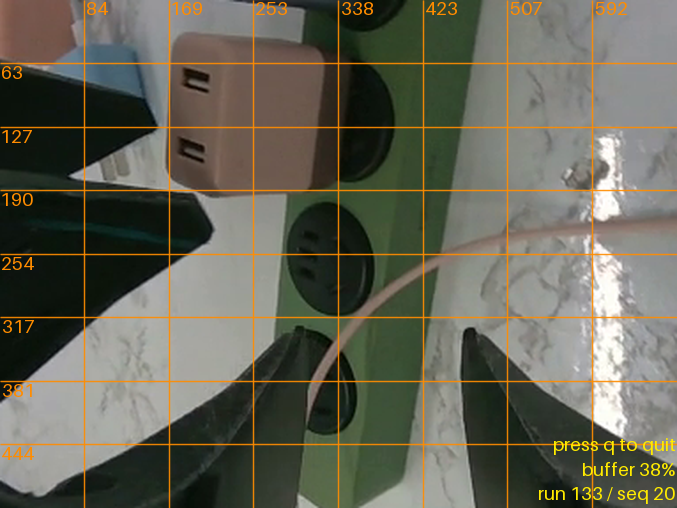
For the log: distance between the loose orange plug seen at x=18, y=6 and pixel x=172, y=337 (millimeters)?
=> 170 mm
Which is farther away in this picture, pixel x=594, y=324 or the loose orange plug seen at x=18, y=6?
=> the loose orange plug seen at x=18, y=6
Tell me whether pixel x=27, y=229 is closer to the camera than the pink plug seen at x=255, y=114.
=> yes
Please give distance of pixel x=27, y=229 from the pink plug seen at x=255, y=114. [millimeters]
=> 60 mm
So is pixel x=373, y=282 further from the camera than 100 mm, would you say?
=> yes
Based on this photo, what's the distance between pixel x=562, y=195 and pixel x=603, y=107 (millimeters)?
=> 28 mm
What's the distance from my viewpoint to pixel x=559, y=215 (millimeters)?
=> 198 mm
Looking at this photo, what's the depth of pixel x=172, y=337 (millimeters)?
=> 348 mm
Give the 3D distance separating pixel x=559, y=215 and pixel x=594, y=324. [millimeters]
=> 34 mm
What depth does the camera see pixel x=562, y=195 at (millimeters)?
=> 197 mm
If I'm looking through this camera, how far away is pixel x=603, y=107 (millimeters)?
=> 184 mm
